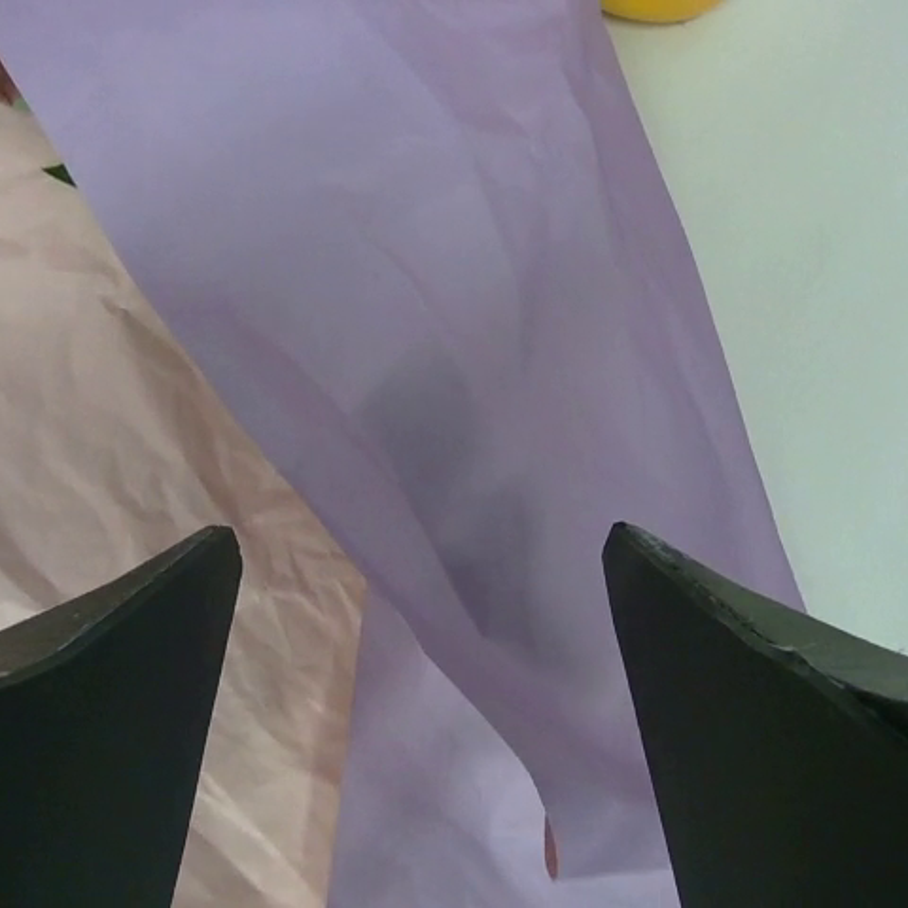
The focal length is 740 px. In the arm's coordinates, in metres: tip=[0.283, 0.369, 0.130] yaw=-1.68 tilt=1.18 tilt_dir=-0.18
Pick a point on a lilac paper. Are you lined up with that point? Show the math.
Lilac paper: at (392, 212)
Going straight down, the gripper lands at: (363, 599)
Error right in the picture ≈ -0.003 m
Error up in the picture ≈ 0.097 m
Picture right, in the arm's axes = (cos(yaw), sin(yaw)) = (cos(-1.68), sin(-1.68)) = (-0.109, -0.994)
Picture up, in the arm's axes = (-sin(yaw), cos(yaw)) = (0.994, -0.109)
Move = error right × picture right + error up × picture up = -0.003 × (-0.109, -0.994) + 0.097 × (0.994, -0.109) = (0.097, -0.008) m
Target = tip + move = (0.283, 0.369) + (0.097, -0.008) = (0.380, 0.361) m
Distance to move = √(0.097² + (-0.008)²) = 0.097 m
Lined up (within 0.02 m)? 0.097 ≥ 0.02, so no
